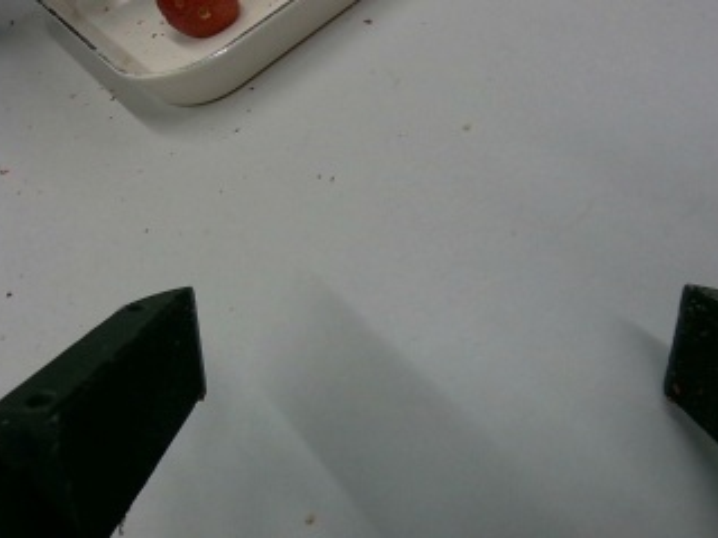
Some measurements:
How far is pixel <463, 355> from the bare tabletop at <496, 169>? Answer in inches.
2.2 inches.
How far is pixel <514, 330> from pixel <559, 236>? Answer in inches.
1.1 inches.
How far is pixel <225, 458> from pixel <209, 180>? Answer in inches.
3.5 inches.
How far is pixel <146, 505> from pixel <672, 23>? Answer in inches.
7.7 inches.
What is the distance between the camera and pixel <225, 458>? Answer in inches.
4.3 inches.
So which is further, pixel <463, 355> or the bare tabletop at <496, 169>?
The bare tabletop at <496, 169>.
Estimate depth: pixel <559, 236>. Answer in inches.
4.6 inches.
